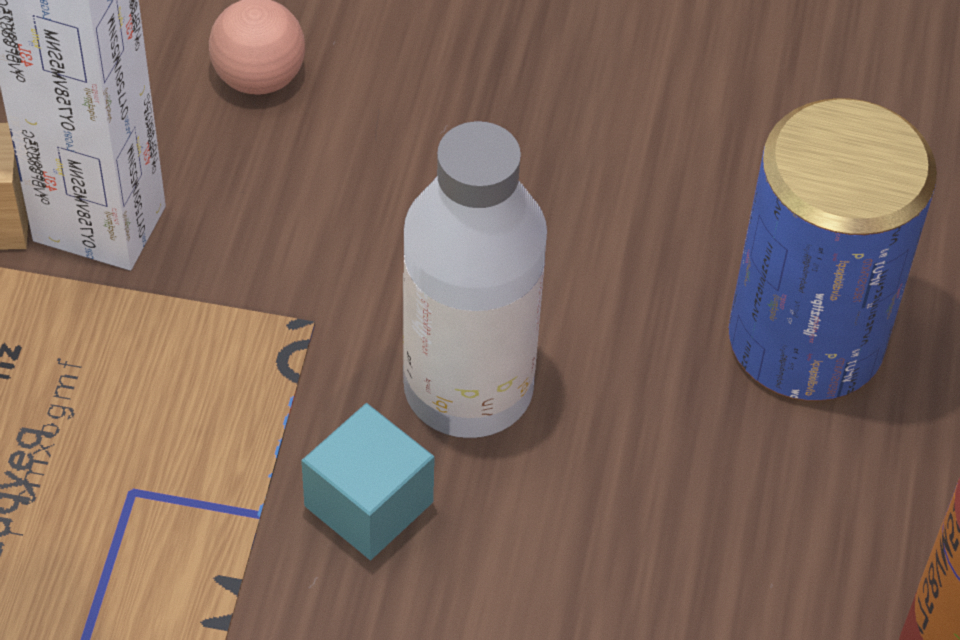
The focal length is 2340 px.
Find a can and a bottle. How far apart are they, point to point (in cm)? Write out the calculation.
Can: at (829, 247), depth ≈ 88.0 cm
Bottle: at (473, 286), depth ≈ 86.8 cm
Offset across the image ≈ 13.5 cm
Depth offset = 88.0 − 86.8 = 1.2 cm
Distance = √(offset across the image² + depth offset²) = √(13.5² + 1.2²) = 13.6 cm
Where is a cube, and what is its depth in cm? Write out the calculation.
Location: (368, 481)
Edge pixels: (323, 521), (412, 439)
Span in the image = √((412 − 323)² + (521 − 439)²) = 121 px
True span ≈ 5.0 cm
Depth = focal length × true span ÷ span in the image = 2340 × 5.0 ÷ 121 = 96.7 cm
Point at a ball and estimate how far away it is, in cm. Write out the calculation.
Location: (256, 46)
Edge pixels: (209, 47), (304, 47)
Span in the image = 304 − 209 = 95 px
True span ≈ 4.2 cm
Depth = focal length × true span ÷ span in the image = 2340 × 4.2 ÷ 95 = 103.5 cm
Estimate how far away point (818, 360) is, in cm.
94.0
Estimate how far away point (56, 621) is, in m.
0.898
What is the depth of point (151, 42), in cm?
107.2
